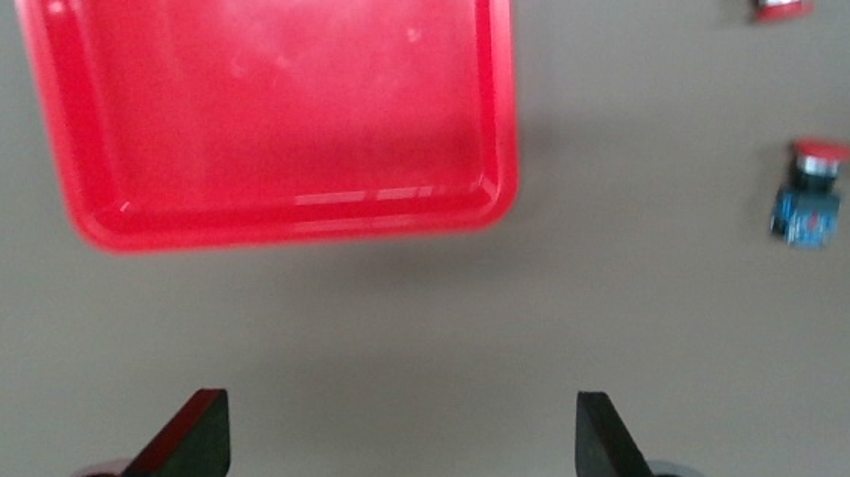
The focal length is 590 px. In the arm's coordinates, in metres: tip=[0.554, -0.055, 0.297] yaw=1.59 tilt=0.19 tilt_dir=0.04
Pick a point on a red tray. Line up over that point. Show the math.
Red tray: at (505, 38)
Where the gripper would land: (425, 153)
Offset right in the picture ≈ 0.058 m
Offset up in the picture ≈ 0.085 m
Picture right, in the arm's axes = (cos(yaw), sin(yaw)) = (cos(1.59), sin(1.59)) = (-0.019, 1.000)
Picture up, in the arm's axes = (-sin(yaw), cos(yaw)) = (-1.000, -0.019)
Move = offset right * picture right + offset up * picture up = 0.058 * (-0.019, 1.000) + 0.085 * (-1.000, -0.019) = (-0.086, 0.056) m
Target = tip + move = (0.554, -0.055) + (-0.086, 0.056) = (0.468, 0.001) m
Length of the move = sqrt((-0.086)^2 + 0.056^2) = 0.103 m
Lined up before the move (within 0.02 m)? 0.103 >= 0.02, so no
